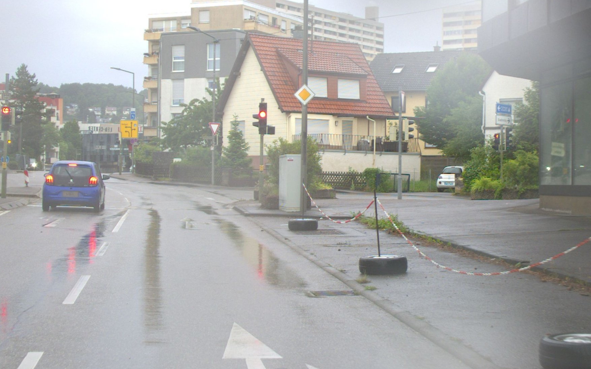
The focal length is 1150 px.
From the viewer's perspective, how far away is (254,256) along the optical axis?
17859 millimetres

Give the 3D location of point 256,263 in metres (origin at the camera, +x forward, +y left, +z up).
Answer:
(16.69, 0.57, -1.13)

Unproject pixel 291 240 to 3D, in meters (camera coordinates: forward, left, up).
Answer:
(20.96, 0.08, -1.01)

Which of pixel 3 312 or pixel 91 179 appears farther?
pixel 91 179

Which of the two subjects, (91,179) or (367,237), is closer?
(367,237)

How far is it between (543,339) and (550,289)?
3630 mm

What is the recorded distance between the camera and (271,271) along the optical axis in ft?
51.4

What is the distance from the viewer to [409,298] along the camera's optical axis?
12.4 m

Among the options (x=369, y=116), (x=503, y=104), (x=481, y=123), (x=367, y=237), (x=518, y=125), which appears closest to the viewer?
(x=367, y=237)

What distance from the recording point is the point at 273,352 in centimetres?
899

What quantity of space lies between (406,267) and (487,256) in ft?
9.68

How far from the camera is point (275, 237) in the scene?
21.9 metres

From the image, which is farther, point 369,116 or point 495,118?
point 369,116

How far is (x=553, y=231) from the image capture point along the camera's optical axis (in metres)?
20.6

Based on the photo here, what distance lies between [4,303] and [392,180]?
48640mm

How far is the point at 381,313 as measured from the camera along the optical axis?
449 inches

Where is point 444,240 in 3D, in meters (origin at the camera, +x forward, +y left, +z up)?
(19.88, -2.57, -0.96)

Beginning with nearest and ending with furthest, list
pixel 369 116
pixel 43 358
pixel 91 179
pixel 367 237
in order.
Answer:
1. pixel 43 358
2. pixel 367 237
3. pixel 91 179
4. pixel 369 116

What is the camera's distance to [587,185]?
2490 cm

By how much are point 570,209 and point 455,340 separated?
673 inches

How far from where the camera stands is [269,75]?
69147mm

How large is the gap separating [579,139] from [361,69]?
44820mm

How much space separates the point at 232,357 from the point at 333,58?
62.1 m
